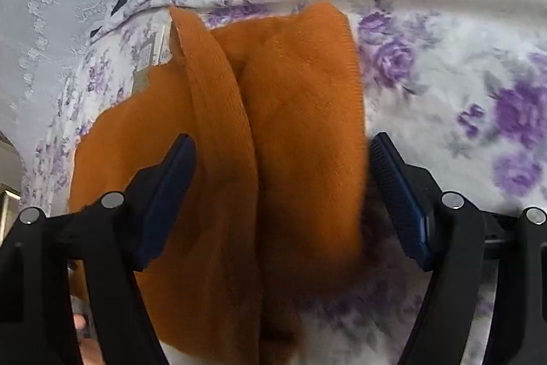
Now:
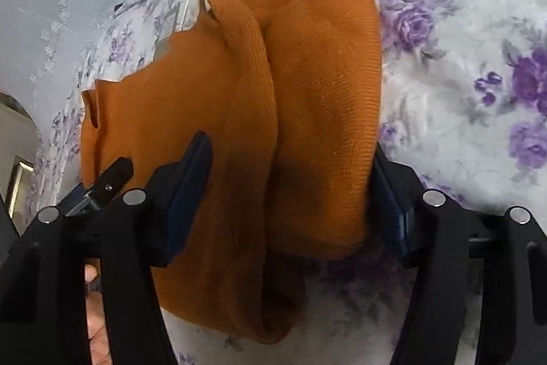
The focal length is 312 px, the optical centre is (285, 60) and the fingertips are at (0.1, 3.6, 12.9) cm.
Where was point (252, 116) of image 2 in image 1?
[231, 160]
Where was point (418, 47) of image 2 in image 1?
[399, 83]
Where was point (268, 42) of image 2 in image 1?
[244, 82]
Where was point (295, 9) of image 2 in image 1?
[272, 47]
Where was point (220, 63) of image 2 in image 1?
[196, 103]
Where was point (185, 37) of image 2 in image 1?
[162, 71]
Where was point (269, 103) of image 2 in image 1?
[247, 148]
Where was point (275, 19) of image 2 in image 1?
[251, 58]
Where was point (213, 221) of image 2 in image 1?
[209, 264]
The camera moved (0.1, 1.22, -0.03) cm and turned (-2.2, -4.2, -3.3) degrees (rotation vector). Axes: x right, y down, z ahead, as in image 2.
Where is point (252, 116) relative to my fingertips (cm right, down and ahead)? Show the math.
In image 1: (231, 160)
Lens distortion: too large to triangulate
Depth by eye ≈ 12.6 cm
Right of the camera = (x - centre x) × depth / focal length = (252 - 285) × 12.6 / 312 = -1.3 cm
Down from the camera = (y - centre y) × depth / focal length = (116 - 60) × 12.6 / 312 = 2.3 cm
From the fingertips = (right, down, depth) - fingertips = (-1.3, 2.3, 12.6) - (0.1, 3.6, 12.9) = (-1.4, -1.3, -0.3) cm
Between the fingers? maybe
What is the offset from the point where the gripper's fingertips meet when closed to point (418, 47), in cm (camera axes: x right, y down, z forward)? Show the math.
In image 1: (399, 83)
Lens distortion: small
With the camera's turn undone = (399, 83) rotated by (2.2, 4.2, 3.3) degrees = (424, 79)
Shift in y = 79 - 47 = 32 px
Pixels from centre = 79 - 60 = 19 px
Depth = (focal length × move down - pixels from centre × move ahead) / shift = (312 × 1.22 - 19 × (-0.03)) / 32 = (380.64 - (-0.57)) / 32 = 381.21 / 32 = 11.9 cm
Right of the camera ≈ 5.4 cm
Down from the camera ≈ -0.5 cm
From the fingertips = (right, down, depth) - fingertips = (5.4, -0.5, 11.9) - (0.1, 3.6, 12.9) = (5.3, -4.1, -1.0) cm
Between the fingers? no
